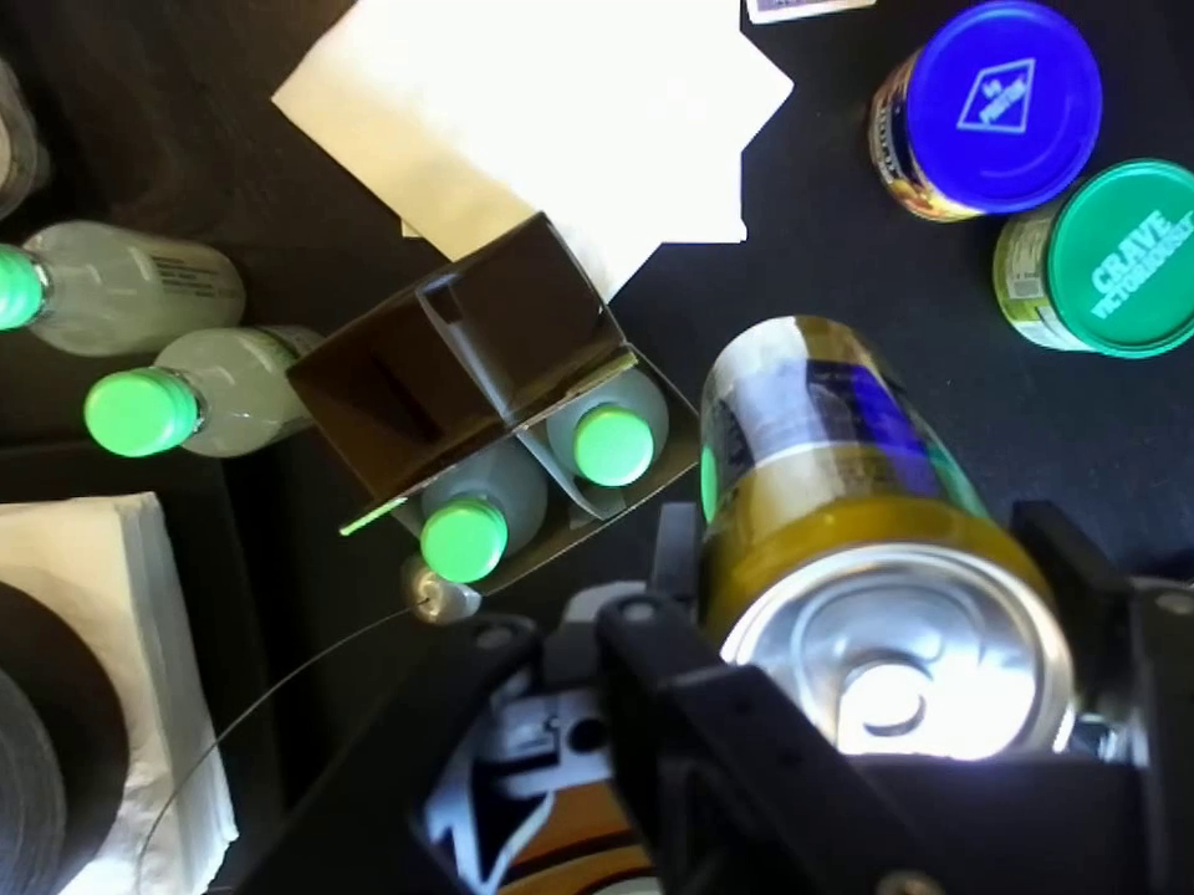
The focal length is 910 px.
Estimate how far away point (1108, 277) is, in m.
0.413
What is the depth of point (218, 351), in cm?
33.1
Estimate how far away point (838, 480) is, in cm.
14.0
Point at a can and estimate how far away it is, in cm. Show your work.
Position in the image: (988, 103)
Edges: (925, 44), (1056, 194)
Size in pixels = √((1056 − 925)² + (194 − 44)²) = 199 px
Real size ≈ 8.6 cm
Distance = focal length × real size ÷ size in pixels = 910 × 8.6 ÷ 199 = 39.3 cm
